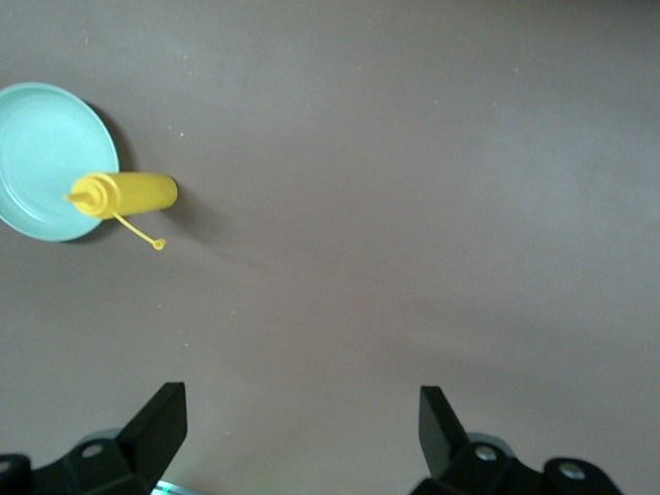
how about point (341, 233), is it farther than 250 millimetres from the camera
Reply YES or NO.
YES
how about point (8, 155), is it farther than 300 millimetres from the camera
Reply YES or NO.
YES
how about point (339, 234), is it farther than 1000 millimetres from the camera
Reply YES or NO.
NO
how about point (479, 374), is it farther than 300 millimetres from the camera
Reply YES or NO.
YES
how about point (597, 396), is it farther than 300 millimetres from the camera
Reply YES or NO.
YES
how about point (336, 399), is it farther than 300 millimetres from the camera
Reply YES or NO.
YES
